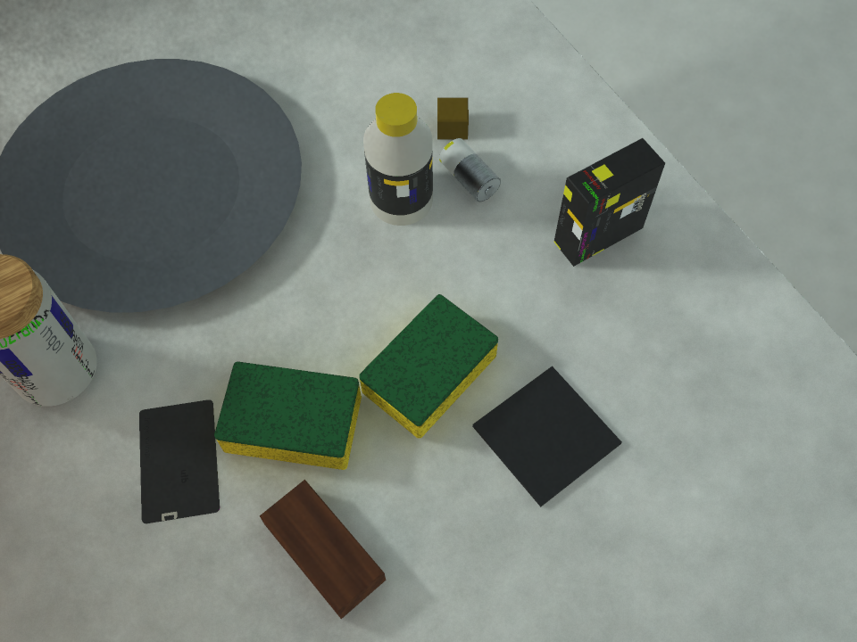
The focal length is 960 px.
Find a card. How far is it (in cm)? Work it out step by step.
Location: (178, 462)
Edge pixels: (174, 405), (181, 517)
Size in pixels = sqrt((181 - 174)**2 + (517 - 405)**2) = 112 px
Physical size ~ 8.4 cm
Distance = focal length * physical size / size in pixels = 960 * 8.4 / 112 = 72.0 cm
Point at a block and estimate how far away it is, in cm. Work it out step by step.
Location: (453, 118)
Edge pixels: (453, 97), (453, 138)
Size in pixels = 138 - 97 = 41 px
Physical size ~ 3.4 cm
Distance = focal length * physical size / size in pixels = 960 * 3.4 / 41 = 79.6 cm
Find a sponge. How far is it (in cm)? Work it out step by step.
Location: (428, 366)
Edge pixels: (385, 411), (471, 317)
Size in pixels = sqrt((471 - 385)**2 + (411 - 317)**2) = 127 px
Physical size ~ 9.3 cm
Distance = focal length * physical size / size in pixels = 960 * 9.3 / 127 = 70.3 cm
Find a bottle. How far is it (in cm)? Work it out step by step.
Location: (399, 161)
Edge pixels: (365, 161), (432, 157)
Size in pixels = sqrt((432 - 365)**2 + (161 - 157)**2) = 67 px
Physical size ~ 5.0 cm
Distance = focal length * physical size / size in pixels = 960 * 5.0 / 67 = 71.6 cm
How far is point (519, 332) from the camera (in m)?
0.73
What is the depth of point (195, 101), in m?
0.82
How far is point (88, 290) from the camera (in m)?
0.73
